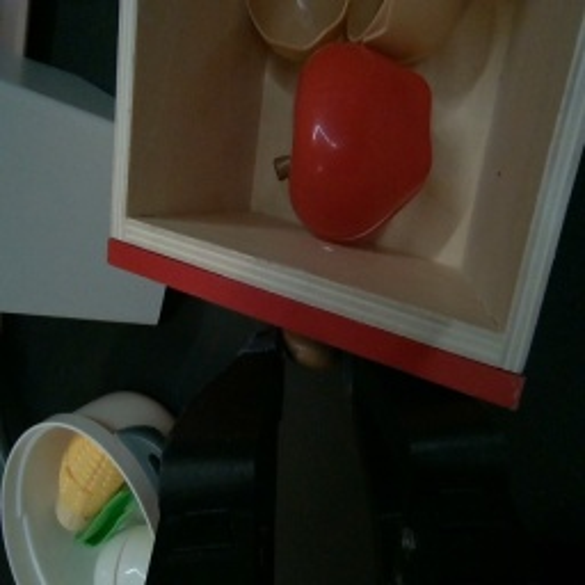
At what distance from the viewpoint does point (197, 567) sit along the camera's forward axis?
0.210ft

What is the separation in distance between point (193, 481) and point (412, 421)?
1.81 inches

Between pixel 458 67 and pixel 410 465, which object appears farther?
pixel 458 67

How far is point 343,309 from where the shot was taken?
0.089 m

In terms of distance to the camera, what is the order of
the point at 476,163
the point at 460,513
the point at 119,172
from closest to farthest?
the point at 460,513 < the point at 119,172 < the point at 476,163

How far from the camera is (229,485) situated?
0.070 metres

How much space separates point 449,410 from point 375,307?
2.3 cm

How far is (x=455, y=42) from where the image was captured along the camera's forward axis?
0.134 m

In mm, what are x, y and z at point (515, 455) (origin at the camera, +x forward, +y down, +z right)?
(149, 52, 92)

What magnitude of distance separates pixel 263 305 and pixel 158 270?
0.032m

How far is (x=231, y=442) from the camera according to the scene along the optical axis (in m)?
0.073

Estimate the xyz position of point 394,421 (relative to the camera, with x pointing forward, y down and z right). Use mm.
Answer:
(80, 22, 22)

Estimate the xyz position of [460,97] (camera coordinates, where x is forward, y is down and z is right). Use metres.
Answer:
(0.136, -0.055, 0.063)

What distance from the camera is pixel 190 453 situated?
0.235ft

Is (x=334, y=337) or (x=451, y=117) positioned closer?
(x=334, y=337)

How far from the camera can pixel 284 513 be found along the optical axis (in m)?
0.189

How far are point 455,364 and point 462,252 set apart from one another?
0.224 ft

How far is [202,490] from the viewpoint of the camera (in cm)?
7.0

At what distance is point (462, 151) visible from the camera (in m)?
0.137

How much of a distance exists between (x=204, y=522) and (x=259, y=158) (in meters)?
0.118

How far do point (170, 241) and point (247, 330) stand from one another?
88 mm

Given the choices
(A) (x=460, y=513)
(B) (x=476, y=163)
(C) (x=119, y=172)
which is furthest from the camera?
(B) (x=476, y=163)

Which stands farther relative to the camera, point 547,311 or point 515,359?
point 547,311
